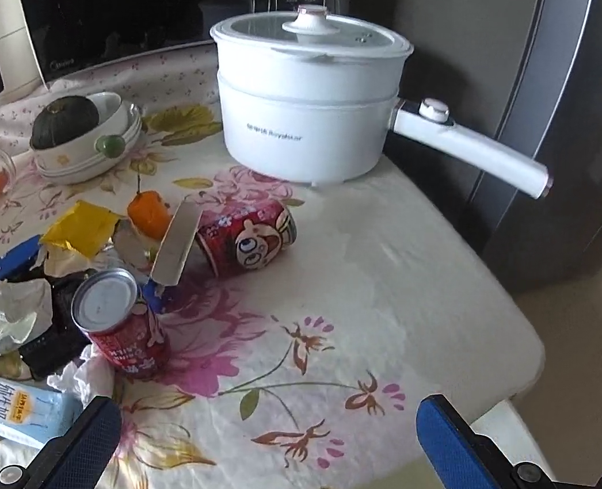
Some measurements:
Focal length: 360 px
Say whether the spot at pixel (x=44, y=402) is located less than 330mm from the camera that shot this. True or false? True.
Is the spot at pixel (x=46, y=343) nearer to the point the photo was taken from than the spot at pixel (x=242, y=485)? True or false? False.
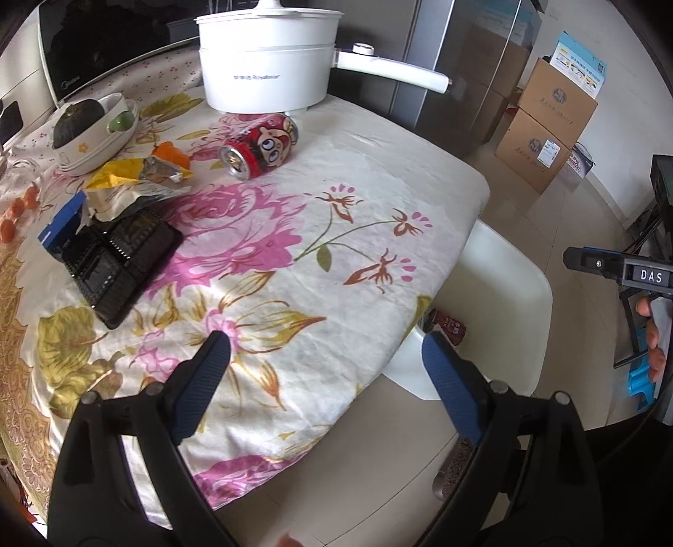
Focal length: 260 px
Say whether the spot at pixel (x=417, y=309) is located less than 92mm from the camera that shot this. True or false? False.
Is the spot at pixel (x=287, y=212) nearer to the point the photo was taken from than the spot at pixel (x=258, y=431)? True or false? False.
